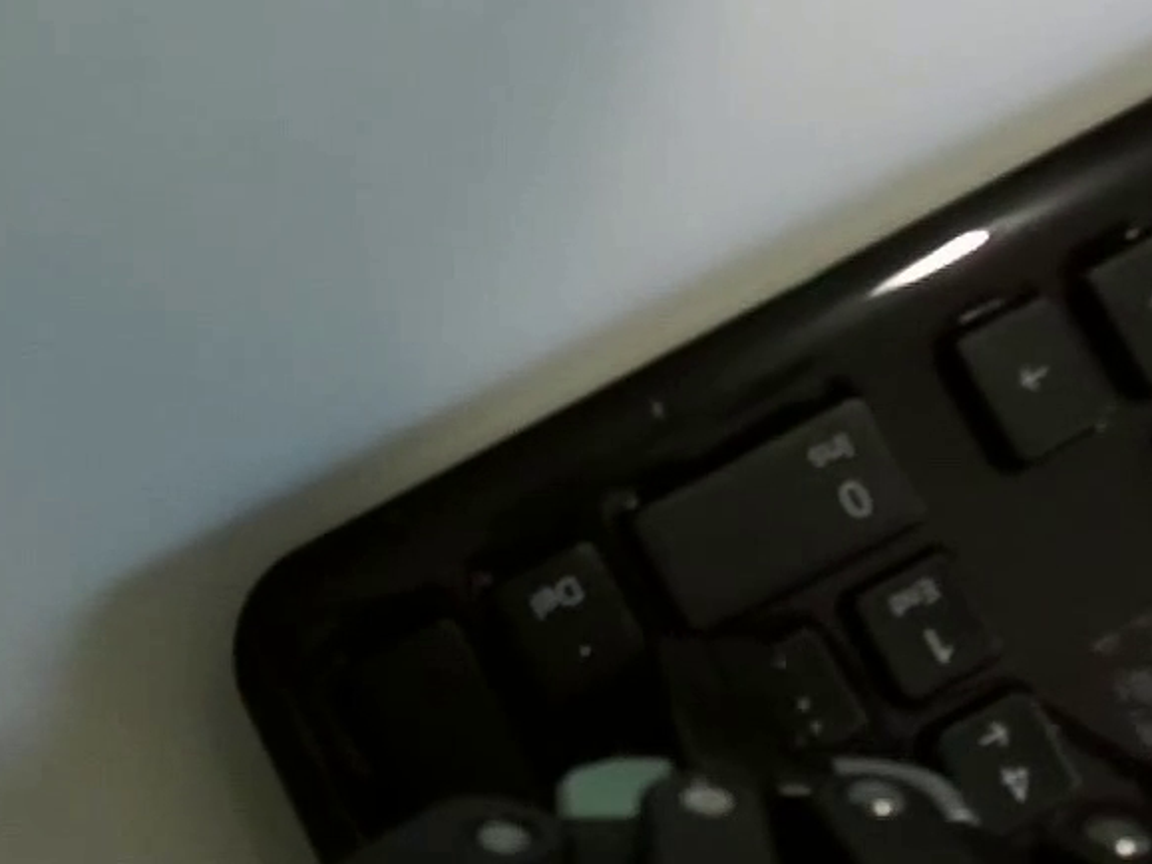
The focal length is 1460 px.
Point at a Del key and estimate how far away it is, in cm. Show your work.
Pixel: (562, 614)
Edge pixels: (538, 567), (601, 680)
Size in the image = √((601 - 538)² + (680 - 567)²) = 129 px
Physical size ≈ 1.5 cm
Distance = focal length · physical size / size in the image = 1460 · 1.5 / 129 = 17.0 cm
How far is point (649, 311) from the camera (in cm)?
19.3
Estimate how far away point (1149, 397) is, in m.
0.180
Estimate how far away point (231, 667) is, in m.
0.190
